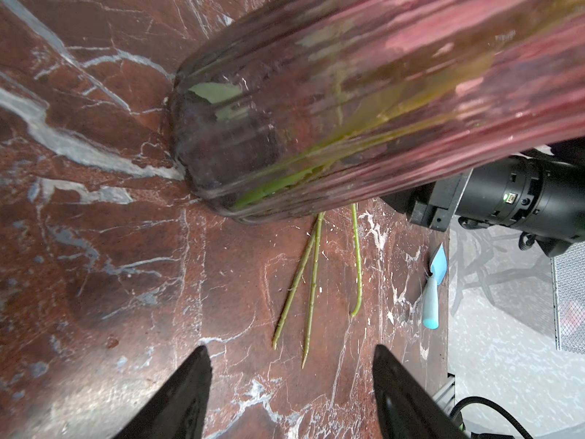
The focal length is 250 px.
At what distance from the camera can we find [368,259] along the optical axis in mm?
322

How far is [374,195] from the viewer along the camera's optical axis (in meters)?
0.10

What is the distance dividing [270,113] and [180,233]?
3.50 inches

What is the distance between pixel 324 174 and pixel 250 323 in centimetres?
12.8

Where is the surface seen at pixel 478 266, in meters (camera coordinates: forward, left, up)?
(0.696, -0.524, -0.124)

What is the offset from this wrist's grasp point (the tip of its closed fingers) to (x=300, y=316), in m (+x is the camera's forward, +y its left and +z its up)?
(0.126, -0.008, -0.031)

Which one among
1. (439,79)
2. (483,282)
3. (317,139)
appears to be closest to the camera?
(439,79)

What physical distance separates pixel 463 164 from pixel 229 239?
5.37 inches

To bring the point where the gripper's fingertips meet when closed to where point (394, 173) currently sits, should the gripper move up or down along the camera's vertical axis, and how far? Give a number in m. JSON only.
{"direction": "up", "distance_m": 0.066}

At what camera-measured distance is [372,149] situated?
84 mm

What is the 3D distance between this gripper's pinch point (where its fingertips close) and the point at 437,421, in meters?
0.05

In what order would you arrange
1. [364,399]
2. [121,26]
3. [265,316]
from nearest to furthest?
[121,26], [265,316], [364,399]

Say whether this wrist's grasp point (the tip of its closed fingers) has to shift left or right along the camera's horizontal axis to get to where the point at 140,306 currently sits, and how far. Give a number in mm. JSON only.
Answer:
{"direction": "left", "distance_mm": 78}

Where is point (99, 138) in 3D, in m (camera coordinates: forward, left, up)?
(0.117, 0.093, 0.037)

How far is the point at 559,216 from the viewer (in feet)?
0.62

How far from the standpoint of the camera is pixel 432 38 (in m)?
0.06

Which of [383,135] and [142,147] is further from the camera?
[142,147]

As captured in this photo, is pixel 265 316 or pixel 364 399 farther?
pixel 364 399

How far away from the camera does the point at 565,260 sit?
1.707 ft

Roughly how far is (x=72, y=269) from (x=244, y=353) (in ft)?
0.38

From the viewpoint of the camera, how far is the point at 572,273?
0.51 m

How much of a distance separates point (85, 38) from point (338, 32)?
0.12 metres

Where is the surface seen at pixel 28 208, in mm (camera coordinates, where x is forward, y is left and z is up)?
(100, 108, 4)

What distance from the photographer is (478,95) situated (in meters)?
0.06

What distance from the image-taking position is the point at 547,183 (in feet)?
0.61

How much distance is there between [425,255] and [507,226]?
0.33m

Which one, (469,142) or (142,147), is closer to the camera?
(469,142)
